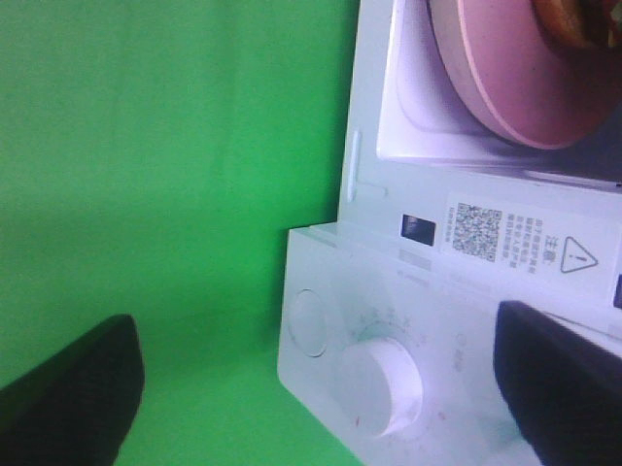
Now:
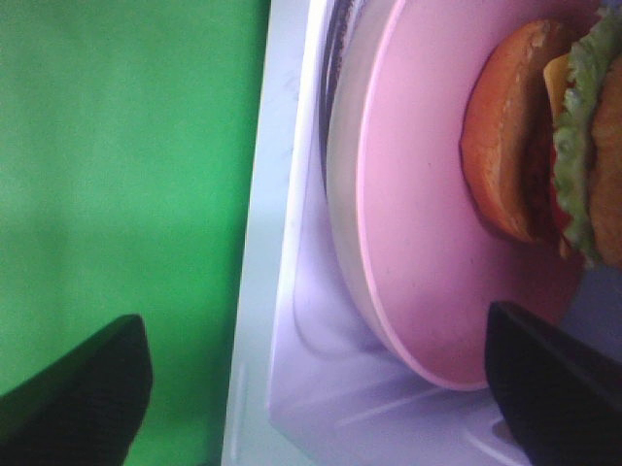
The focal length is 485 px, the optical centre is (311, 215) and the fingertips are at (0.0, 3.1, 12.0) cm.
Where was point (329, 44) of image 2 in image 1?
out of view
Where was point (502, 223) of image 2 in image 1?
[561, 25]
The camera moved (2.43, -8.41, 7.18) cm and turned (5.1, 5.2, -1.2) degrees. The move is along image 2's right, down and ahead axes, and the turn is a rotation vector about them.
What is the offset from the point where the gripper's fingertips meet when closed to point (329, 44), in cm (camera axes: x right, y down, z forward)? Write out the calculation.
Match in image 1: out of view, so can't triangulate
Depth ≈ 17.7 cm
Right of the camera = (x − centre x) × depth ÷ focal length = (329 − 311) × 17.7 ÷ 485 = 0.7 cm
Down from the camera = (y − centre y) × depth ÷ focal length = (44 − 215) × 17.7 ÷ 485 = -6.2 cm
From the fingertips = (right, down, depth) − fingertips = (0.7, -6.2, 17.7) − (0.0, 3.1, 12.0) = (0.7, -9.3, 5.7) cm
If I closed now, would that point be between the fingertips? no
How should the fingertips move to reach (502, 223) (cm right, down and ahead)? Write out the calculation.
Match in image 1: (561, 25)
Lens distortion: small
Without the rotation = (561, 25) rotated by (-5.1, -5.2, 1.2) degrees = (505, 84)
Parallax in y = 84 − 223 = -139 px
Pixels from centre = 84 − 215 = -131 px
Depth = (focal length × move down − pixels from centre × move ahead) ÷ parallax = (485 × (-8.41) − (-131) × 7.18) ÷ (-139) = (-4078.85 − (-940.58)) ÷ (-139) = -3138.27 ÷ (-139) = 22.6 cm
Right of the camera = (x − centre x) × depth ÷ focal length = (502 − 311) × 22.6 ÷ 485 = 8.9 cm
Down from the camera = (y − centre y) × depth ÷ focal length = (223 − 215) × 22.6 ÷ 485 = 0.4 cm
From the fingertips = (right, down, depth) − fingertips = (8.9, 0.4, 22.6) − (0.0, 3.1, 12.0) = (8.9, -2.7, 10.6) cm
If I closed now, would that point be between the fingertips? no
